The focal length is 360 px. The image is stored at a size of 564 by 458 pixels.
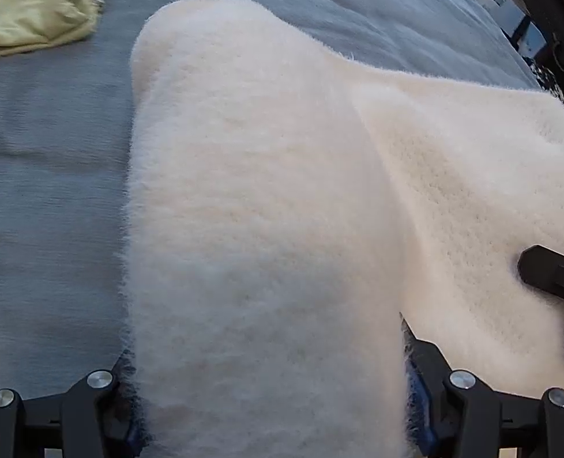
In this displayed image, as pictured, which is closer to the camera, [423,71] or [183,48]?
[183,48]

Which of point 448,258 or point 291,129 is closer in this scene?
point 291,129

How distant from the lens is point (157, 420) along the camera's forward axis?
6.3cm

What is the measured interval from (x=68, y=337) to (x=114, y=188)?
0.348ft

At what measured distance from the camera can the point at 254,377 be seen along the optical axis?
0.059 metres

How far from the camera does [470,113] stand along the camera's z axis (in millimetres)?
188

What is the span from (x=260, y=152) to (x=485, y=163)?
0.139m

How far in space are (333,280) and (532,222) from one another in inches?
5.52

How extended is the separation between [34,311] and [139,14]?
306mm

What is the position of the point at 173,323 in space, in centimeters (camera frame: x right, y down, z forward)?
(-2.1, 1.9, 6.6)

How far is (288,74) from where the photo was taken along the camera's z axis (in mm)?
110

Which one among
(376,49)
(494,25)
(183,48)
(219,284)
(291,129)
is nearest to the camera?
(219,284)

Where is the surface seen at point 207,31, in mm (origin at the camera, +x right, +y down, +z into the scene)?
(-30, -80, 126)

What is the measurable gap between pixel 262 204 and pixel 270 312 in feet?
0.077

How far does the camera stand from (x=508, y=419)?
0.062 m

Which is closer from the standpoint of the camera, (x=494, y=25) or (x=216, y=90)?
(x=216, y=90)

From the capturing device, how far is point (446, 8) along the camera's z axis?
23.31 inches

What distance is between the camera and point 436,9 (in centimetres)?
56.9

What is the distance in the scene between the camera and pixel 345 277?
0.232ft

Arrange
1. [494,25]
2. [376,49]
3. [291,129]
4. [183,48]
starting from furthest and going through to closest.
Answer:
[494,25] → [376,49] → [183,48] → [291,129]

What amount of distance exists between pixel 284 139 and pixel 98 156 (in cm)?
19.9

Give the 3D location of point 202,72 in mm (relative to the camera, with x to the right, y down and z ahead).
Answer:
(-27, -53, 110)

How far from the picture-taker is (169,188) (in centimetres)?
8.2
